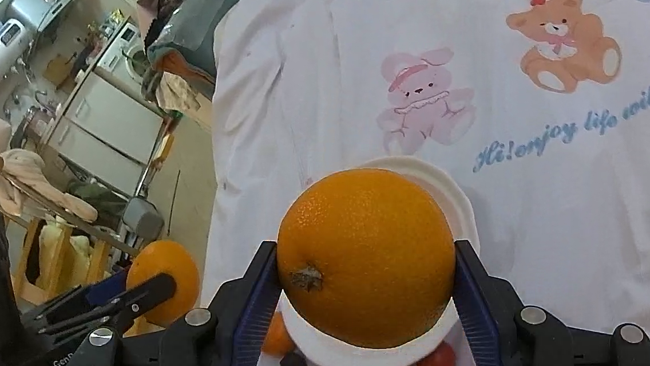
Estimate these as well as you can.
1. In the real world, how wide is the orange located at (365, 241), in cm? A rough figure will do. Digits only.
5
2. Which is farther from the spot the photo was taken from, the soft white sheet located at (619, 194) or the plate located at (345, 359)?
plate
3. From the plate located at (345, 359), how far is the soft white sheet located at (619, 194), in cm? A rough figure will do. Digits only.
25
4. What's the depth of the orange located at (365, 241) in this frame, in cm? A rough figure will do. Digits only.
9
